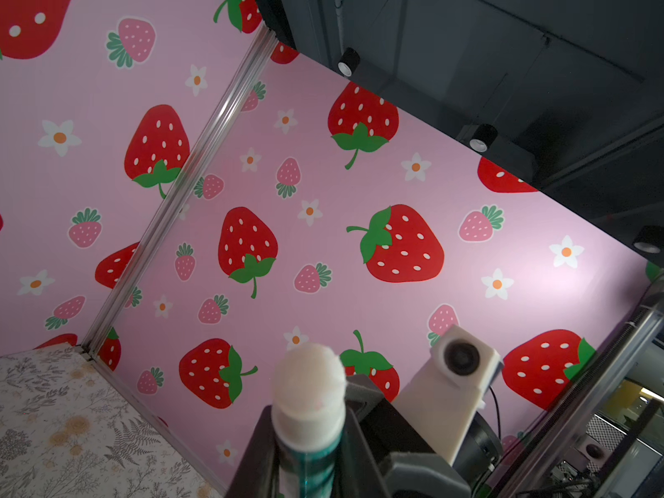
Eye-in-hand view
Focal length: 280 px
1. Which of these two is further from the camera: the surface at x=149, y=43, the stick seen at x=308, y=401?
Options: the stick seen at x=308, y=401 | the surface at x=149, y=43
the surface at x=149, y=43
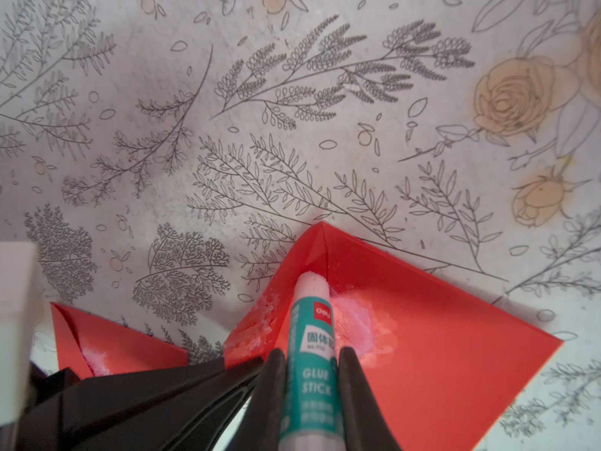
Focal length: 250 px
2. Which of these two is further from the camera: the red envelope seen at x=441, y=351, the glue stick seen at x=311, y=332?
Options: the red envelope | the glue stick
the red envelope
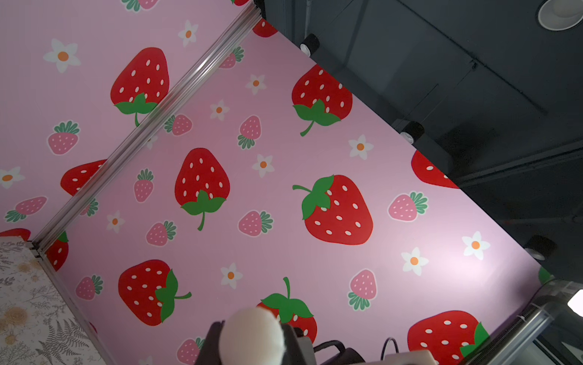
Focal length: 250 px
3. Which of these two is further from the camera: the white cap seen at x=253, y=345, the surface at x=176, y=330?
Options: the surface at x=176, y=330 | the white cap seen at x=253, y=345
the surface at x=176, y=330
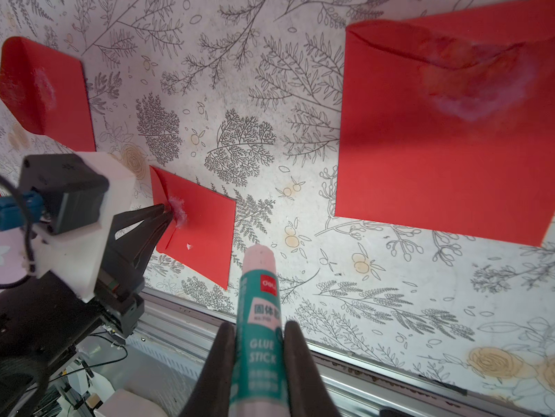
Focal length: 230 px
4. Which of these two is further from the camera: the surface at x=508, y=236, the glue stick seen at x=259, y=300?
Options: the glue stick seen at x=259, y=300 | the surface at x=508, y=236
the surface at x=508, y=236
